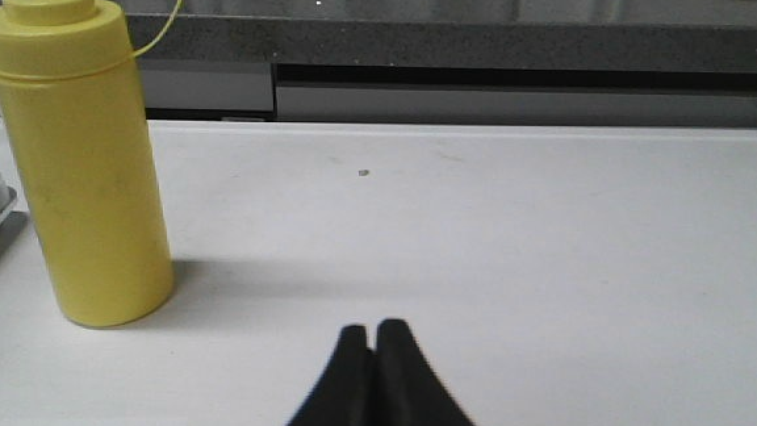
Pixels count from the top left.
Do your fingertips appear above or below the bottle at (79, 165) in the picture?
The fingertips appear below the bottle at (79, 165) in the picture.
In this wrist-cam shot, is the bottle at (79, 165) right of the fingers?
no
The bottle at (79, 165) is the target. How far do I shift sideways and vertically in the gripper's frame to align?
Move 13.8 cm to the left and 2.0 cm down.
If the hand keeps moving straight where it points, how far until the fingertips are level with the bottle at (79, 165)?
Looks like 18.3 cm.
